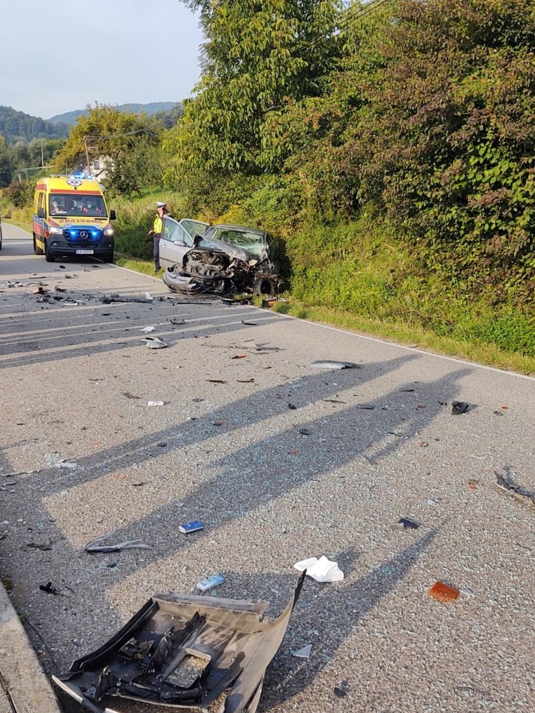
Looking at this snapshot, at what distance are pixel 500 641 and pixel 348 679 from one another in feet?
2.65

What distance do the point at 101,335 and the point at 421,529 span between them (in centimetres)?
756

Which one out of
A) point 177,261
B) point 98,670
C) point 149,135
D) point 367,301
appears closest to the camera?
point 98,670

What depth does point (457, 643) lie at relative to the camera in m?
3.17

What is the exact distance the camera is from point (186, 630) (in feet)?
10.1

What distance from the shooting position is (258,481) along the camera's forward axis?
5051 millimetres

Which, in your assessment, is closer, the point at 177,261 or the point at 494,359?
the point at 494,359

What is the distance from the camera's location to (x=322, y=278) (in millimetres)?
15740

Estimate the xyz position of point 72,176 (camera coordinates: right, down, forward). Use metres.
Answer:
(-7.26, -6.70, 24.91)

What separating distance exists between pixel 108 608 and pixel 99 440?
2626 mm

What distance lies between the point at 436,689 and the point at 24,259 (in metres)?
24.4

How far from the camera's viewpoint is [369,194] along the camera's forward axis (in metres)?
15.6

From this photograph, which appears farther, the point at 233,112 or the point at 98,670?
the point at 233,112

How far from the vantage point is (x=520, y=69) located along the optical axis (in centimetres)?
1017

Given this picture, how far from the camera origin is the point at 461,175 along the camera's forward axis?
1154 cm

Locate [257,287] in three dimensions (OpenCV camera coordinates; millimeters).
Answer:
(-241, -1639, 15857)

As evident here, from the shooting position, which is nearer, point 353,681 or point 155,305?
point 353,681

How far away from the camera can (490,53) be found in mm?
11296

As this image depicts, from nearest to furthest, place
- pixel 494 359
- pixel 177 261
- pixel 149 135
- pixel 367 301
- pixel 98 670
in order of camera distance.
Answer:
pixel 98 670, pixel 494 359, pixel 367 301, pixel 177 261, pixel 149 135

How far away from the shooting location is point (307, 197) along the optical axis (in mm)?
17584

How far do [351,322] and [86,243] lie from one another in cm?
1310

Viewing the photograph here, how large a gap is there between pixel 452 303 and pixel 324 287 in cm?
373

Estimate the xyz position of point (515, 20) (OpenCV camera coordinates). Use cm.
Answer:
(401, -543, 1085)
